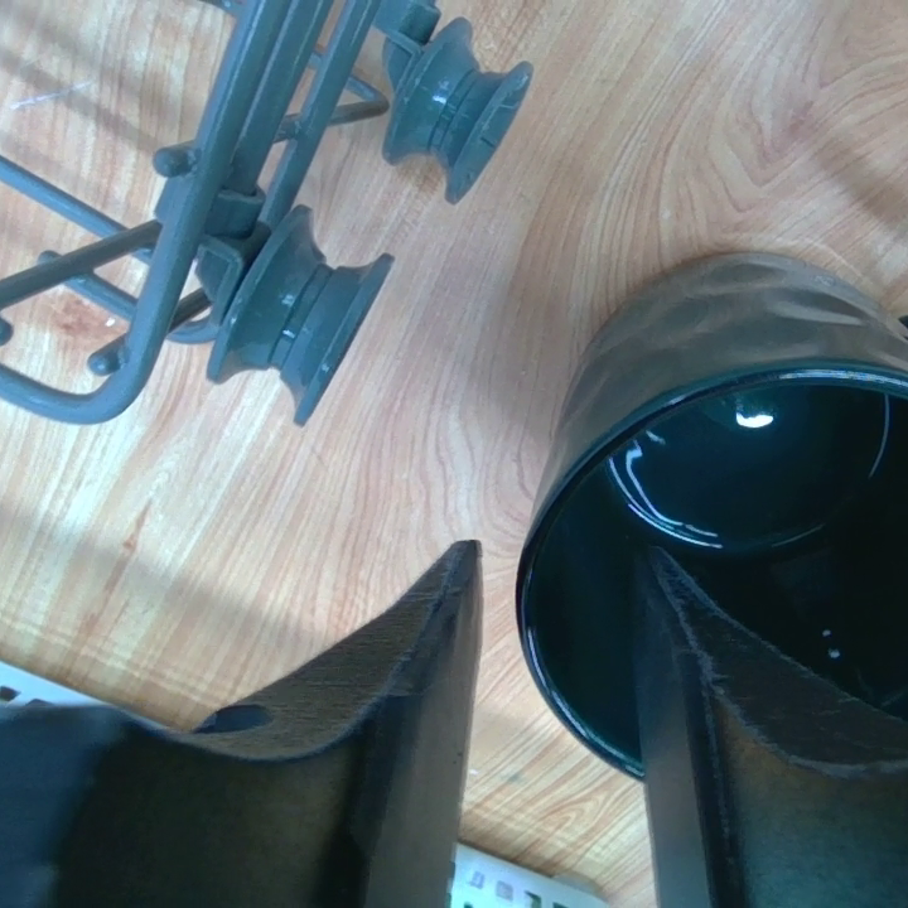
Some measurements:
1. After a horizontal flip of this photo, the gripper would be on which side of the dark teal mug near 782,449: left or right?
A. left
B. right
B
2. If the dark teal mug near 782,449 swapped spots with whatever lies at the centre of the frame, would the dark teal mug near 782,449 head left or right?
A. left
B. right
A
